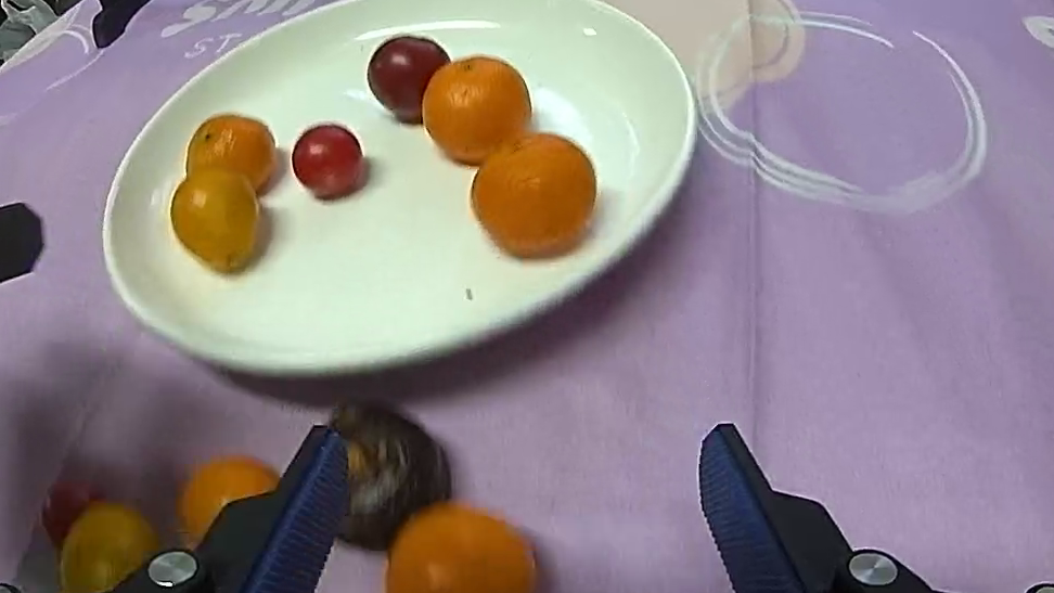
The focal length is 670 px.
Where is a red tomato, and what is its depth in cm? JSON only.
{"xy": [329, 160], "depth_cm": 26.1}
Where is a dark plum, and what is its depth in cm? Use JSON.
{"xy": [406, 75], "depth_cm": 28.3}
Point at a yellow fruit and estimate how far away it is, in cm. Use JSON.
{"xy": [106, 546], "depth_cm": 15.0}
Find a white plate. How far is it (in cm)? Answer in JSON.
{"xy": [609, 68], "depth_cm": 29.4}
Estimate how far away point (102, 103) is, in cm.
37.6
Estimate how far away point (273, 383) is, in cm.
22.0
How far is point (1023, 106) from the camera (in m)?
0.260
